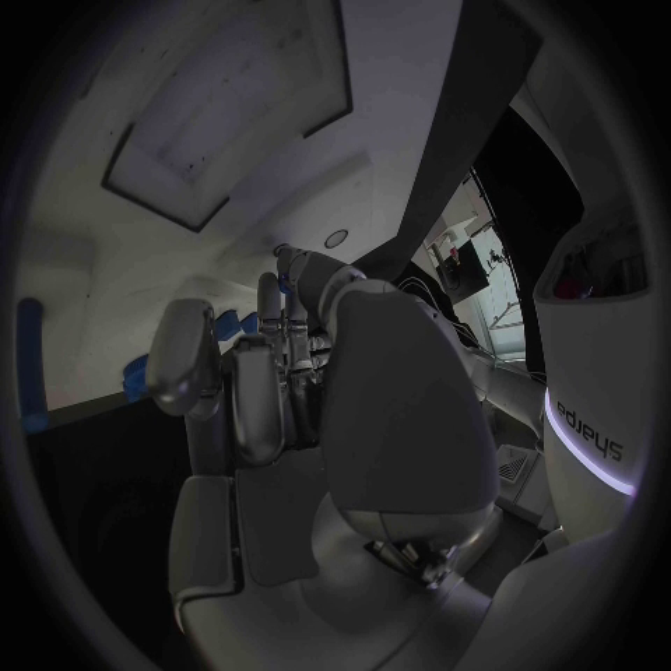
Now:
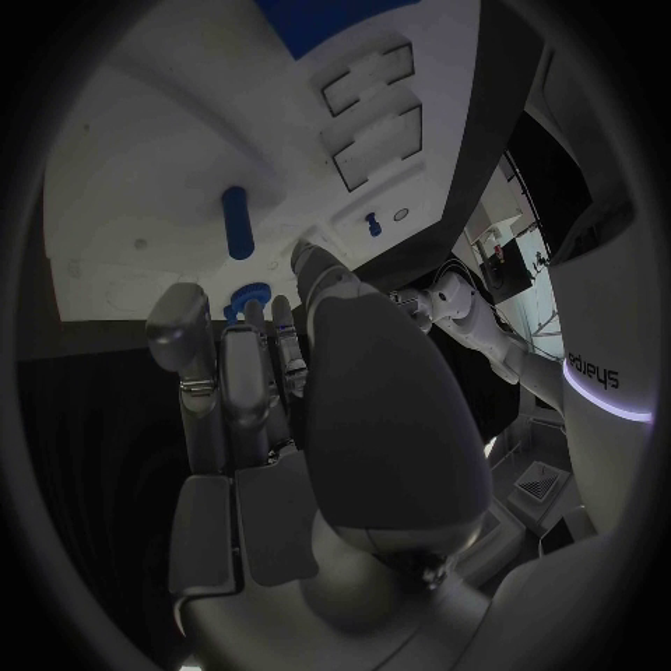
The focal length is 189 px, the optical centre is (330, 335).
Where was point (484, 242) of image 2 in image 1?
[439, 245]
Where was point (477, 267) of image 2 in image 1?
[433, 270]
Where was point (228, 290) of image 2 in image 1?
[114, 370]
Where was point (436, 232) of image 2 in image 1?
[389, 249]
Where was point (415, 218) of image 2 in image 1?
[362, 238]
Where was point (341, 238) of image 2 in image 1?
[248, 282]
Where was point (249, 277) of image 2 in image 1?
[131, 354]
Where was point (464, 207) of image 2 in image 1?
[427, 217]
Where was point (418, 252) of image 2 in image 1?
[370, 272]
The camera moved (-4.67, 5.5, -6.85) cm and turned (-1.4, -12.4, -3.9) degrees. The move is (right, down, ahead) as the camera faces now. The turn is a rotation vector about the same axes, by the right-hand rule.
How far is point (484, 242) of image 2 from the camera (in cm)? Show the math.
Match in image 1: (439, 245)
Lens distortion: too large to triangulate
Estimated depth ≈ 119.5 cm
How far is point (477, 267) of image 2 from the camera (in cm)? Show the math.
Match in image 1: (433, 270)
Lens distortion: too large to triangulate
Estimated depth ≈ 127.9 cm
